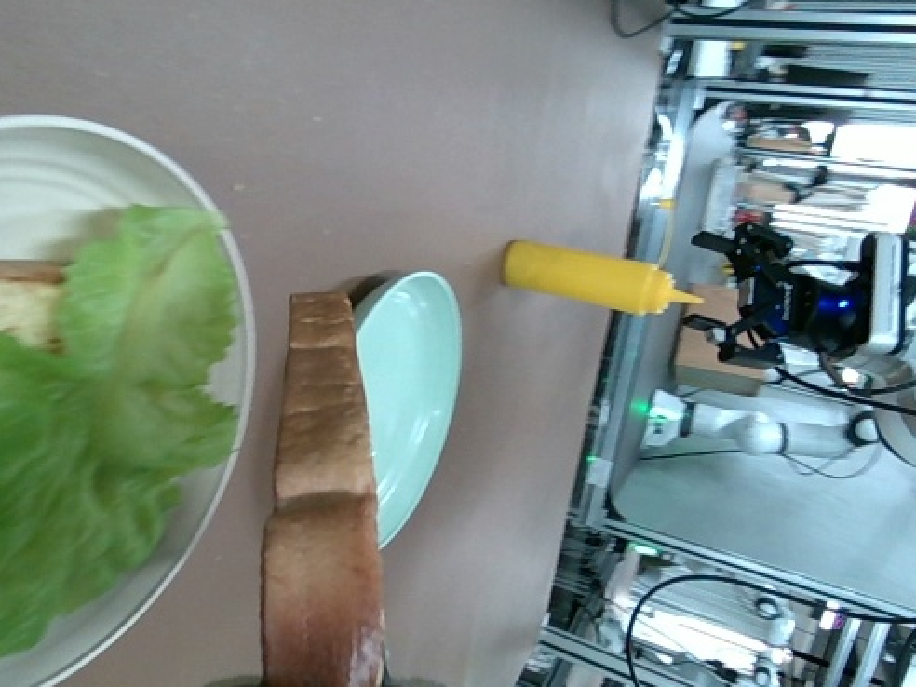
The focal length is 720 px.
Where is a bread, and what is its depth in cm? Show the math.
Location: (321, 557)
Edges: (265, 543), (377, 543)
Apparent size = 377 − 265 = 112 px
Real size ≈ 1.8 cm
Distance from the camera = focal length × real size ÷ apparent size = 720 × 1.8 ÷ 112 = 11.6 cm
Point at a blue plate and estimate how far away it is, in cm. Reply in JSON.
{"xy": [406, 324], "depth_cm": 51.8}
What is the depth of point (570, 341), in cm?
109.6
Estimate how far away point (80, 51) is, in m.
0.248
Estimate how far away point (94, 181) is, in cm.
25.4
